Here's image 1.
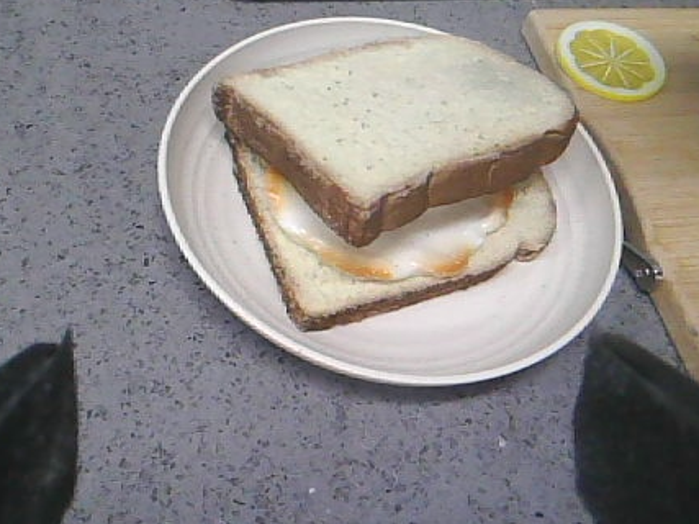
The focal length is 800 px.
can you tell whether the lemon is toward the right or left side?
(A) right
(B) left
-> (A) right
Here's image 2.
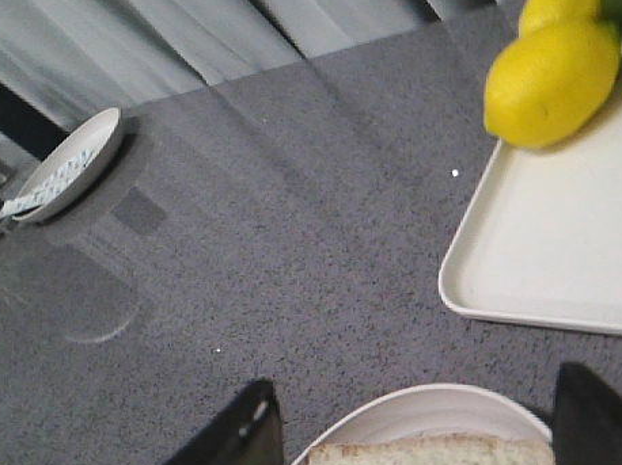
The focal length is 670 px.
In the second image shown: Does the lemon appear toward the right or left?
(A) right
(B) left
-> (A) right
